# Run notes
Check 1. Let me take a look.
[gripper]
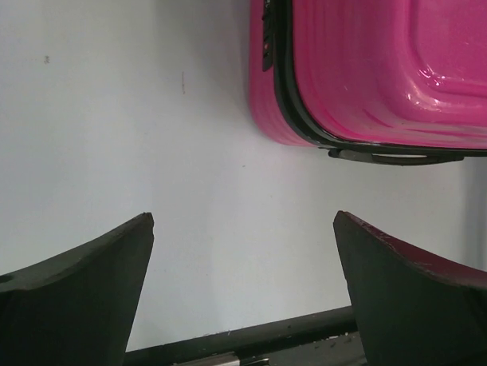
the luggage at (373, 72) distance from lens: 0.203m
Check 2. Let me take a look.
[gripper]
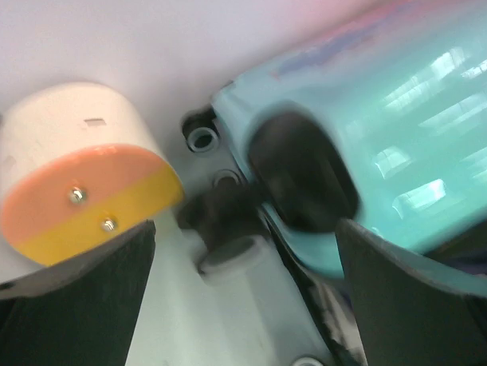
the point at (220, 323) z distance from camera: 0.469m
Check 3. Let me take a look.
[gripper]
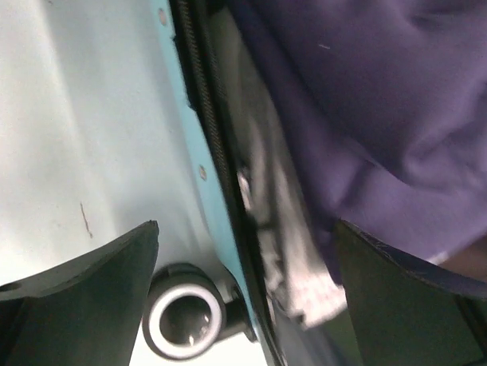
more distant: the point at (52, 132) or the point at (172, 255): the point at (172, 255)
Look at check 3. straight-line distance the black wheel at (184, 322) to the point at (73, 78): 0.176m
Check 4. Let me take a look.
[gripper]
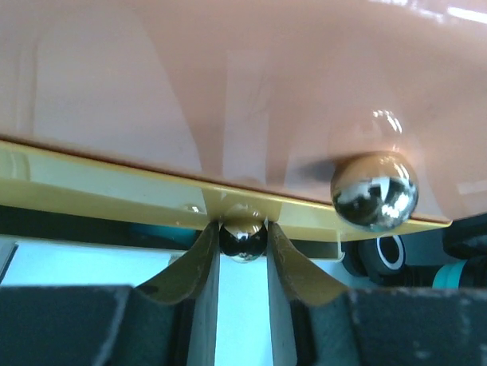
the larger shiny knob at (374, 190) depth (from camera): 0.074m
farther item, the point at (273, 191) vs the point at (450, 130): the point at (273, 191)
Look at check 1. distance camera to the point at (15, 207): 0.320m
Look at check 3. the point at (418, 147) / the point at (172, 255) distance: 0.185m
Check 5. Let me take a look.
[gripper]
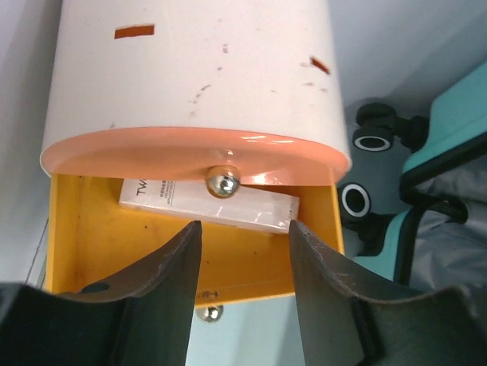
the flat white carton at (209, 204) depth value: 0.272m
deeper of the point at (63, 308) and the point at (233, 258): the point at (233, 258)
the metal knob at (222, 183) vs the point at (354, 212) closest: the metal knob at (222, 183)
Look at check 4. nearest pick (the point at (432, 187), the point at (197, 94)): the point at (197, 94)
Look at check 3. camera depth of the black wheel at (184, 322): 0.202m
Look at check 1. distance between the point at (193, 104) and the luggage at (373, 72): 0.224m
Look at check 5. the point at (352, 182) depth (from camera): 0.463m
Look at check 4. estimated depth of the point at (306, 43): 0.045m
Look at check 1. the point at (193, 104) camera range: 0.373m
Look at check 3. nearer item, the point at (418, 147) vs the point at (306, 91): the point at (418, 147)
